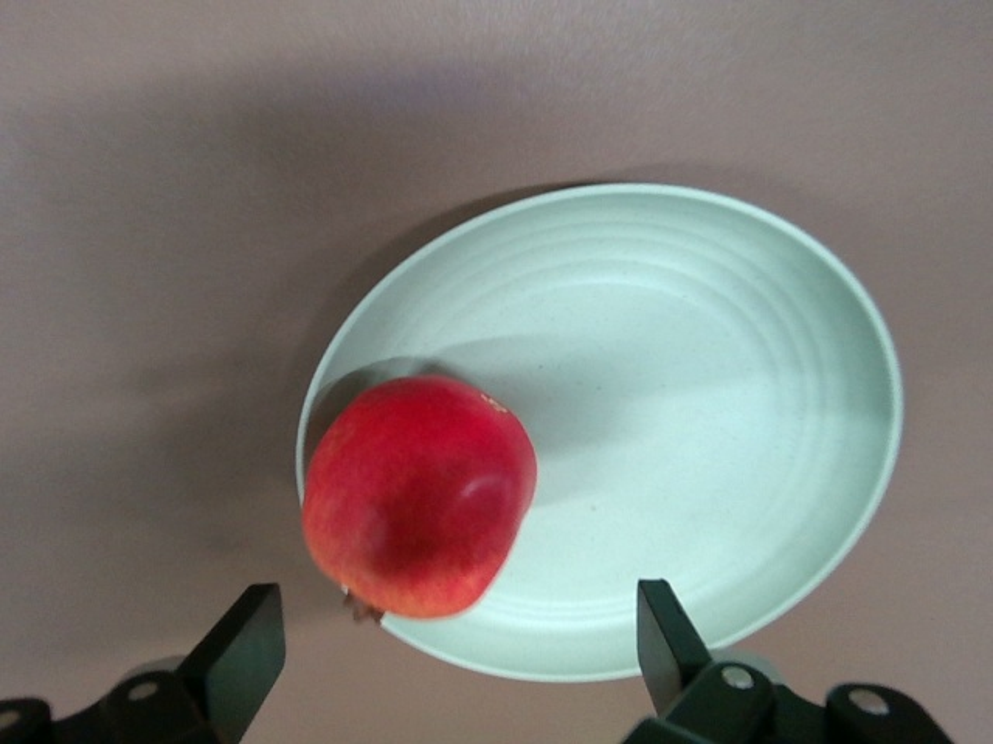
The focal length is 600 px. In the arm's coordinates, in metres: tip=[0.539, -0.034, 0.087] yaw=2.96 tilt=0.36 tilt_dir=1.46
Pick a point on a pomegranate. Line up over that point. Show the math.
Pomegranate: at (419, 489)
Going straight down, the gripper lands at: (461, 548)
Offset right in the image ≈ -0.012 m
Offset up in the image ≈ 0.019 m
Image right, in the arm's axes = (cos(yaw), sin(yaw)) = (cos(2.96), sin(2.96)) = (-0.984, 0.181)
Image up, in the arm's axes = (-sin(yaw), cos(yaw)) = (-0.181, -0.984)
Move = offset right · image right + offset up · image up = -0.012 · (-0.984, 0.181) + 0.019 · (-0.181, -0.984) = (0.008, -0.021) m
New position = tip + move = (0.539, -0.034) + (0.008, -0.021) = (0.547, -0.055) m
Distance to move = √(0.008² + (-0.021)²) = 0.022 m
Already lined up (within 0.02 m)? 0.022 ≥ 0.02, so no
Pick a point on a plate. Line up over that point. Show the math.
Plate: at (694, 365)
Going straight down, the gripper lands at: (461, 548)
Offset right in the image ≈ 0.088 m
Offset up in the image ≈ 0.026 m
Image right, in the arm's axes = (cos(yaw), sin(yaw)) = (cos(2.96), sin(2.96)) = (-0.984, 0.181)
Image up, in the arm's axes = (-sin(yaw), cos(yaw)) = (-0.181, -0.984)
Move = offset right · image right + offset up · image up = 0.088 · (-0.984, 0.181) + 0.026 · (-0.181, -0.984) = (-0.091, -0.010) m
New position = tip + move = (0.539, -0.034) + (-0.091, -0.010) = (0.448, -0.044) m
Distance to move = √((-0.091)² + (-0.010)²) = 0.092 m
Already lined up (within 0.02 m)? 0.092 ≥ 0.02, so no
